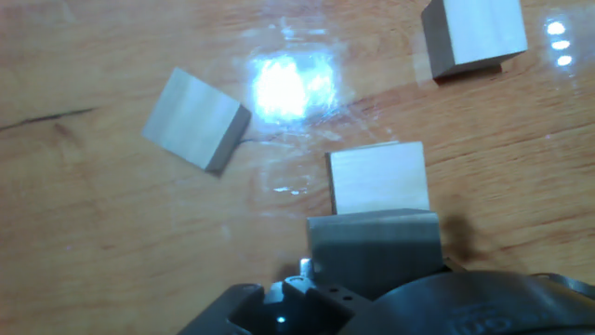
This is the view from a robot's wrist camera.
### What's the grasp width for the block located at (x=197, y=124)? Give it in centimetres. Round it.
Around 8 centimetres.

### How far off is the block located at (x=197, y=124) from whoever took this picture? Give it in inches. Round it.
Around 13 inches.

